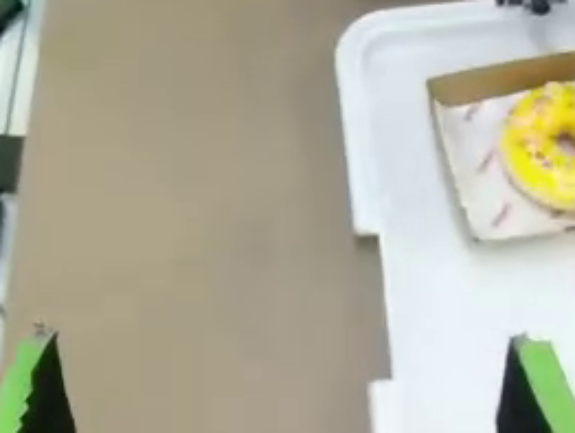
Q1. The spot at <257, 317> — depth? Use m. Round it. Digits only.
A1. 0.53

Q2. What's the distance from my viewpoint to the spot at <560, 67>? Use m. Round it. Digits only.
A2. 0.55

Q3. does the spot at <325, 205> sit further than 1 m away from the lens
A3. Nope.

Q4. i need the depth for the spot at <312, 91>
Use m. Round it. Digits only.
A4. 0.60

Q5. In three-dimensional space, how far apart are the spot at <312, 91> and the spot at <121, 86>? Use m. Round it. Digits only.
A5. 0.15

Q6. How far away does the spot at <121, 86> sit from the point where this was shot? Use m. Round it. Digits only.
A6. 0.62

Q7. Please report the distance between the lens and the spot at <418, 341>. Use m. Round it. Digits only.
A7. 0.50

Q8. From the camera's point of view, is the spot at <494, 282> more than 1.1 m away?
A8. Nope.

